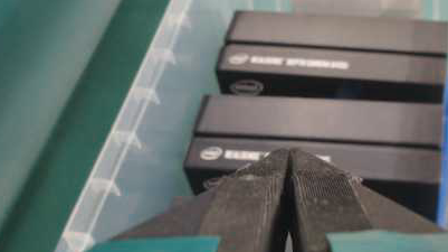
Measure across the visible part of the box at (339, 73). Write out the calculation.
Physical span ≈ 14.4 cm
Edge pixels: (217, 68), (444, 78)
Apparent span = √((444 - 217)² + (78 - 68)²) = 227 px
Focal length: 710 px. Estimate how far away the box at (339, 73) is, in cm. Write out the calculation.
Depth = focal length × physical span / apparent span = 710 × 14.4 / 227 = 45.0 cm
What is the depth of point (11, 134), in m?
0.542
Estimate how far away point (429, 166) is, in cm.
39.4
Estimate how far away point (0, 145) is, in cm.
53.0
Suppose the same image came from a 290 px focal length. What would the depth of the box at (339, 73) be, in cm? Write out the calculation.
Depth = focal length × physical span / apparent span = 290 × 14.4 / 227 = 18.4 cm
